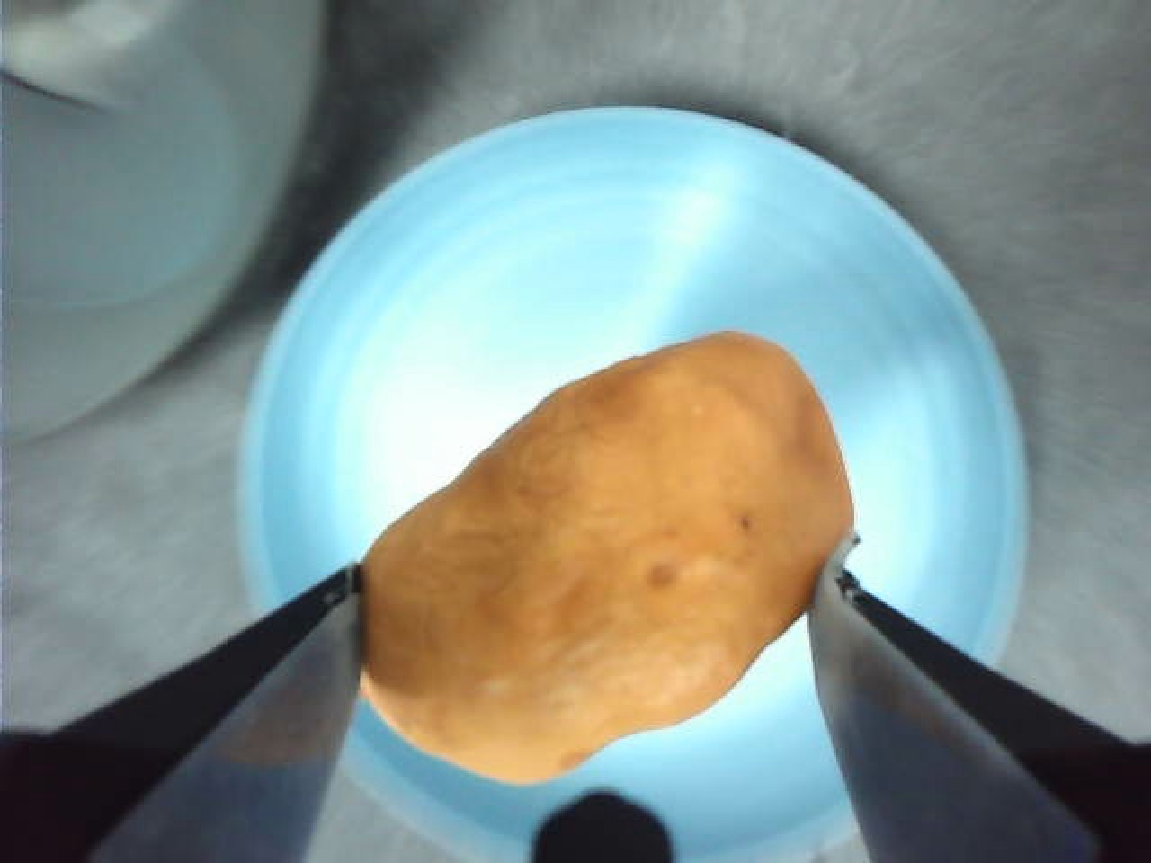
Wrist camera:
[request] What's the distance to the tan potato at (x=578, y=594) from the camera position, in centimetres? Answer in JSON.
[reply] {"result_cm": 10.8}
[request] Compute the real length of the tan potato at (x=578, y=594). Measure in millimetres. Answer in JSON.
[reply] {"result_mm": 81}
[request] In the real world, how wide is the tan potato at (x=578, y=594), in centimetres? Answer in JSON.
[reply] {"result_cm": 4.8}
